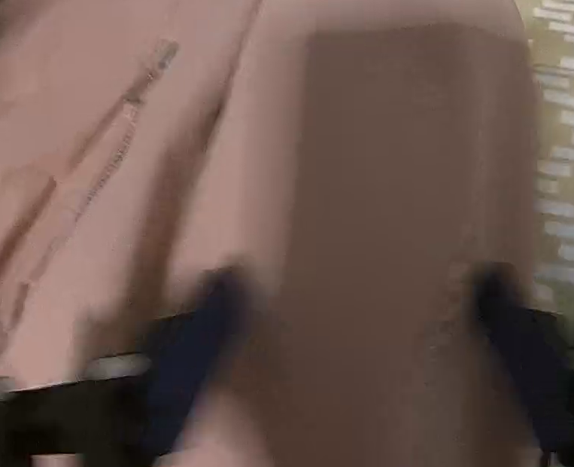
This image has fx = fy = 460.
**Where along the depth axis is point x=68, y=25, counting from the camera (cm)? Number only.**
24.8

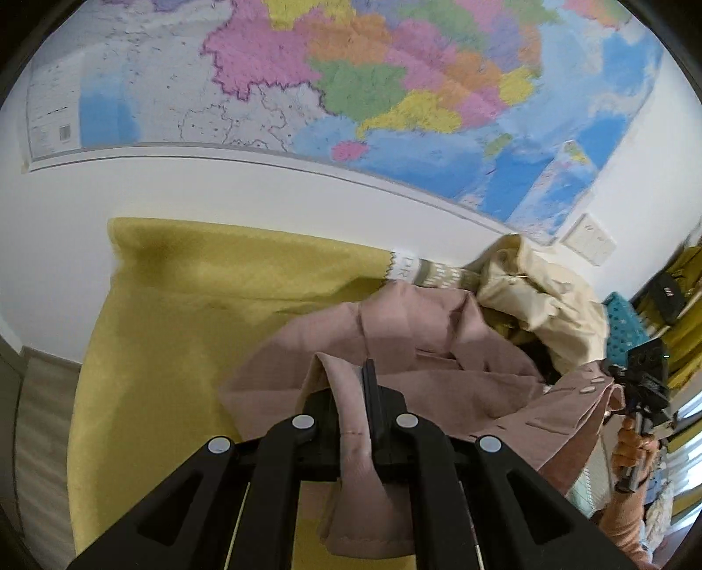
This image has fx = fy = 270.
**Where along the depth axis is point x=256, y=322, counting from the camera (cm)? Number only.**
30.5

